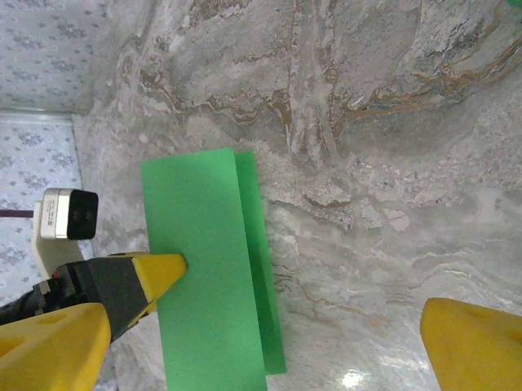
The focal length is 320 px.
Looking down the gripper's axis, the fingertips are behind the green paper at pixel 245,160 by 20 centimetres.
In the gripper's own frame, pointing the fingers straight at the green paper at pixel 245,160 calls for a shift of 1 centimetre to the left and 2 centimetres down.
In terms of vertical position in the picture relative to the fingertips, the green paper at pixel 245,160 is further up.
